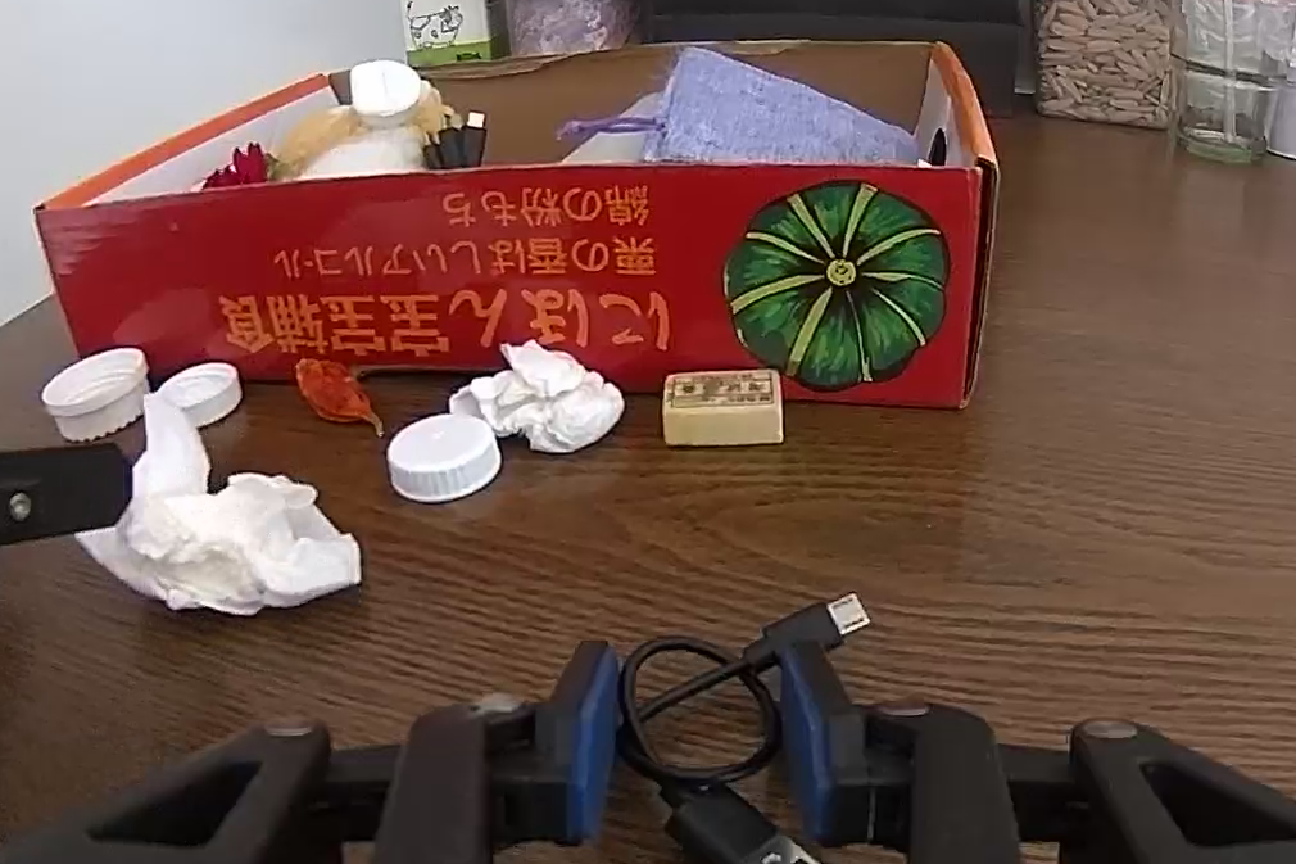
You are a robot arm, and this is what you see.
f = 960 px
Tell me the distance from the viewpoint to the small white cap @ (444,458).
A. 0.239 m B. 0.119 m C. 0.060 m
A
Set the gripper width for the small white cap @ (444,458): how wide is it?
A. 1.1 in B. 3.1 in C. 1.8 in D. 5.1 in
A
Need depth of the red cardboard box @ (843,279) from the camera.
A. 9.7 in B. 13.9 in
A
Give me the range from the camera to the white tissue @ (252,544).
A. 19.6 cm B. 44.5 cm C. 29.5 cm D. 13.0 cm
A
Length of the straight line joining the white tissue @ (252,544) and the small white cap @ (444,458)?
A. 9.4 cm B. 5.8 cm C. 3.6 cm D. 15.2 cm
B
